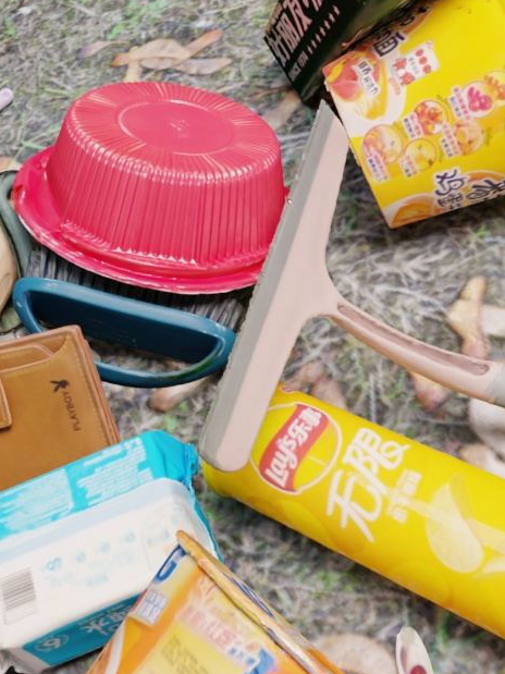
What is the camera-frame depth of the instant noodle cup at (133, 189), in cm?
63.4
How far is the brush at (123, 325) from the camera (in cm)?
61.2
